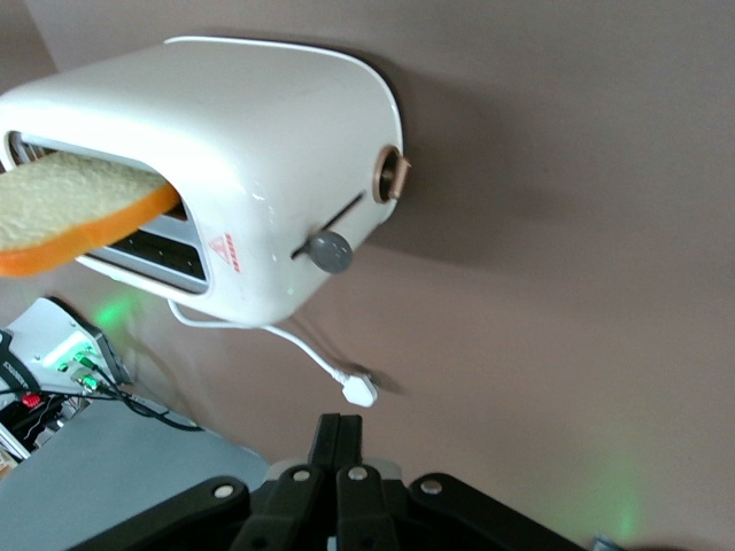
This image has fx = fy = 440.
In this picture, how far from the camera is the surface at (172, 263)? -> 28.0 cm.
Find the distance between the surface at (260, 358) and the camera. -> 60.2 cm.
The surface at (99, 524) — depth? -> 91.2 cm.
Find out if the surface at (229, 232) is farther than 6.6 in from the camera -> Yes.
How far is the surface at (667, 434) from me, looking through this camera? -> 36.8 cm.
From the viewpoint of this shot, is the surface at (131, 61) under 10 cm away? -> No.
